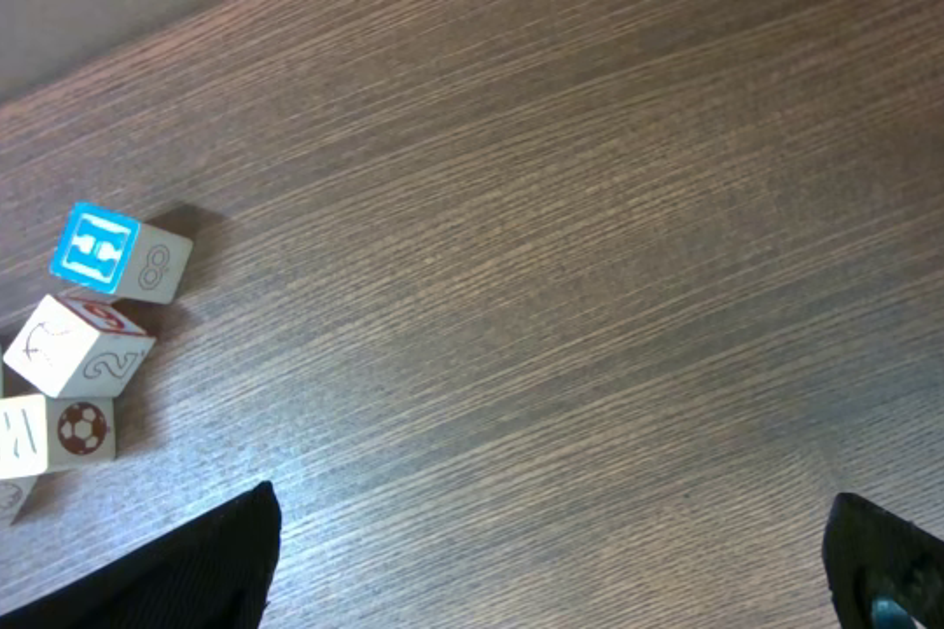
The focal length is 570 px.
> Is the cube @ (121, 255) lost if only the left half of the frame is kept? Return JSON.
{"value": "no"}
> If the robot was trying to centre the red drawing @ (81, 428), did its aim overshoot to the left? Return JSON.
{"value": "no"}
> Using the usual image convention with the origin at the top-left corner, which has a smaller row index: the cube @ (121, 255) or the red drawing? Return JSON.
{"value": "the cube"}
